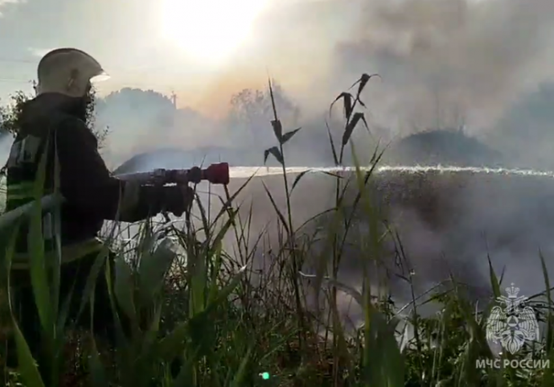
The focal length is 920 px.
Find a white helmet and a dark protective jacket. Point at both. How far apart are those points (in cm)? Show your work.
White helmet: pixel (68, 72), depth ≈ 409.6 cm
Dark protective jacket: pixel (71, 174), depth ≈ 395.9 cm
Gap across the image ≈ 46.3 cm
Depth gap = 409.6 - 395.9 = 13.7 cm
Distance = sqrt(gap across the image^2 + depth gap^2) = sqrt(46.3^2 + 13.7^2) = 48.3 cm
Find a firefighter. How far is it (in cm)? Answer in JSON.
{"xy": [79, 189], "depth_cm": 398.0}
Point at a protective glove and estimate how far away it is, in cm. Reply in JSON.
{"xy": [177, 199], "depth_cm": 376.7}
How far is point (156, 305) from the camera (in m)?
2.730
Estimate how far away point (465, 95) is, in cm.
392.4
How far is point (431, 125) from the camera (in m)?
3.957
